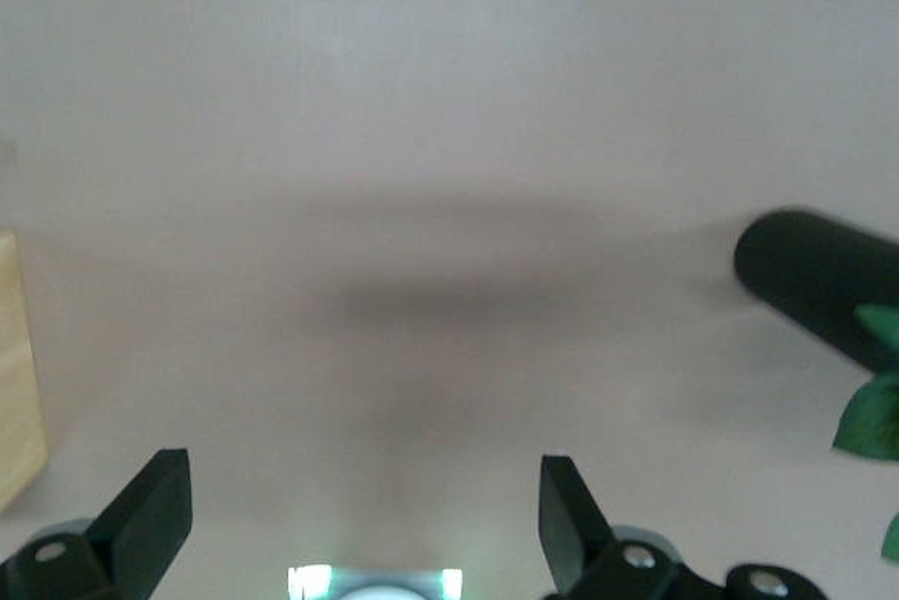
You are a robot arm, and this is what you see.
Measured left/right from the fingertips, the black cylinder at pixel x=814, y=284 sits 0.321m to the right.
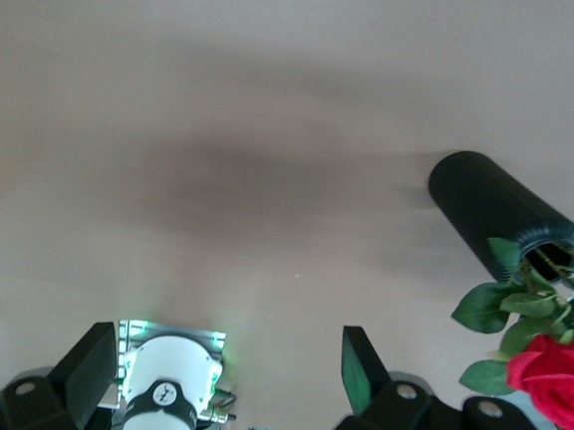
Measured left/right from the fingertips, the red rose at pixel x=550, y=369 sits 0.234m to the right.
